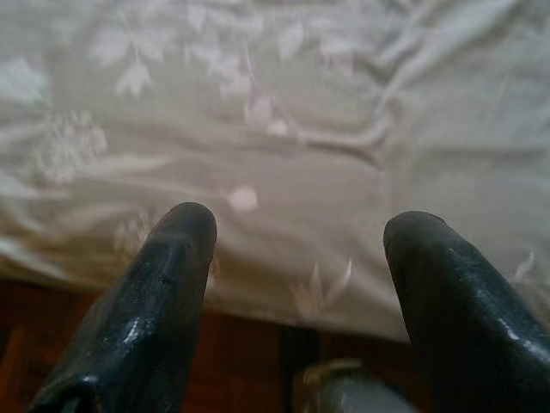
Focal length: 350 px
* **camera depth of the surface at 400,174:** 0.25 m.
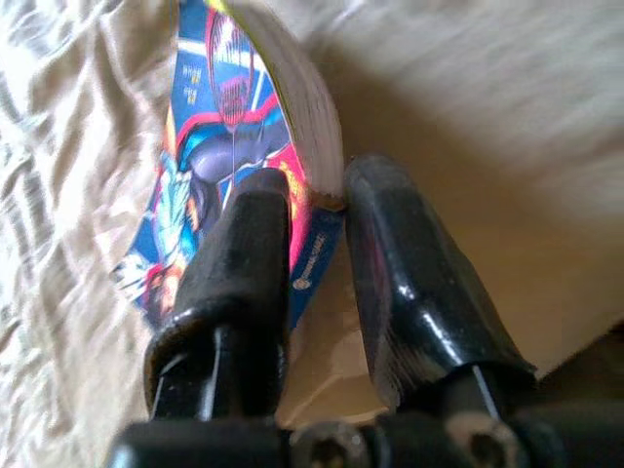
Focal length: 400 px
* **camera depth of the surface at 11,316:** 0.32 m.
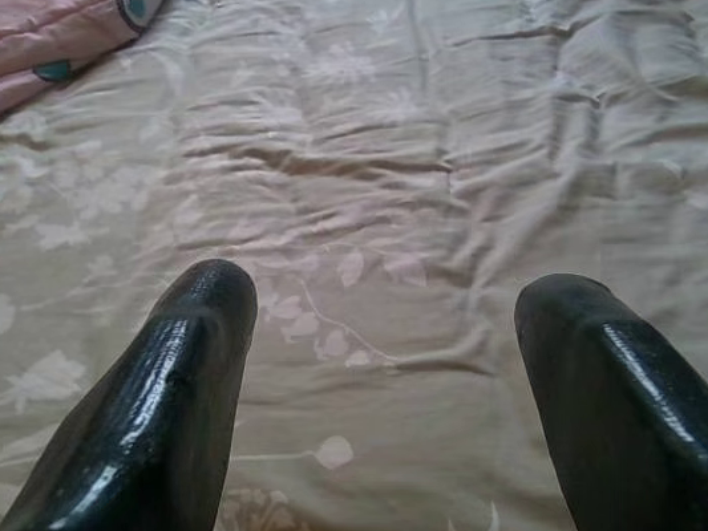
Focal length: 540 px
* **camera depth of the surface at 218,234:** 0.41 m.
